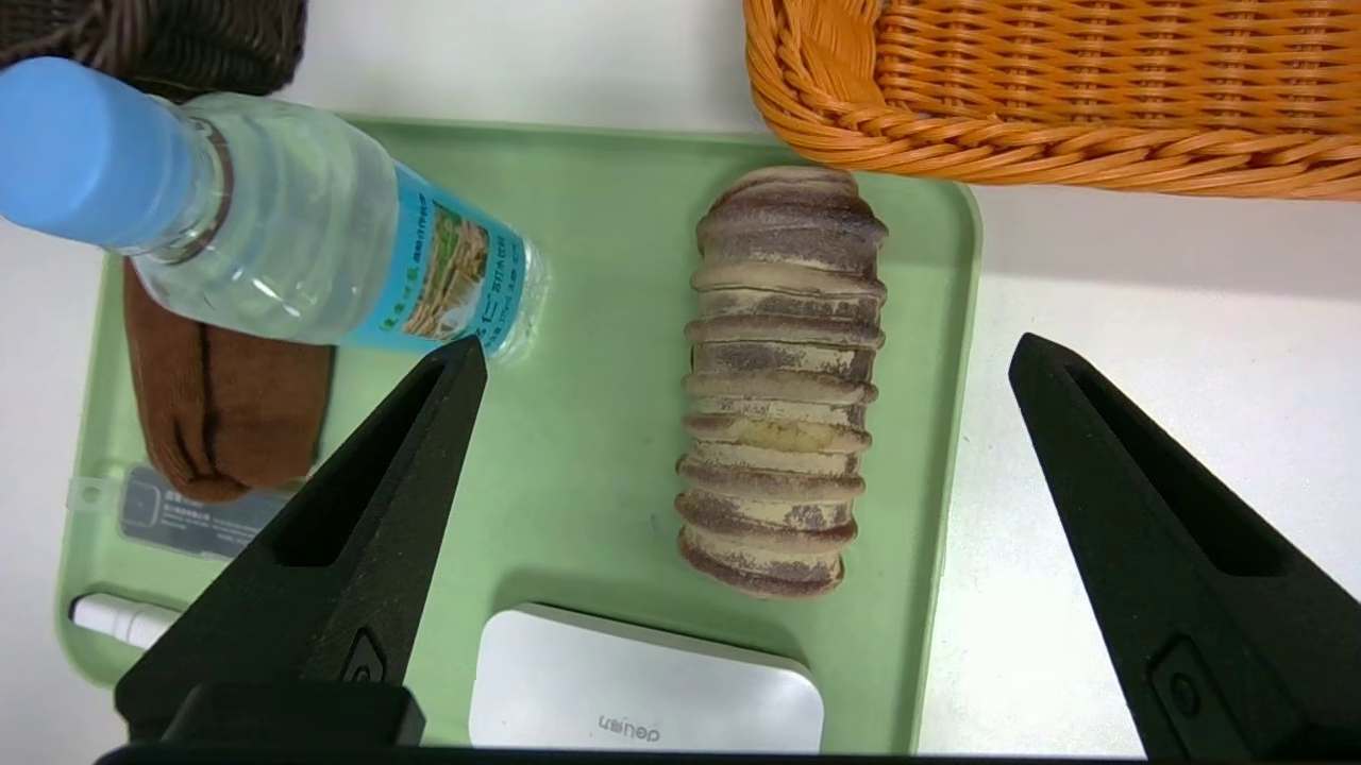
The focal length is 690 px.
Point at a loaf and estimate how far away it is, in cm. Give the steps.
Pixel: (782, 376)
Endpoints: (689, 371), (877, 391)
Size in the image = √((877 − 689)² + (391 − 371)²) = 189 px
True size ≈ 6.6 cm
Depth = focal length × true size ÷ size in the image = 690 × 6.6 ÷ 189 = 24.1 cm
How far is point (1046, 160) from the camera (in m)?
0.178
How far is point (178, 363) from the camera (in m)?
0.251
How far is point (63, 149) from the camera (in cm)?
12.4
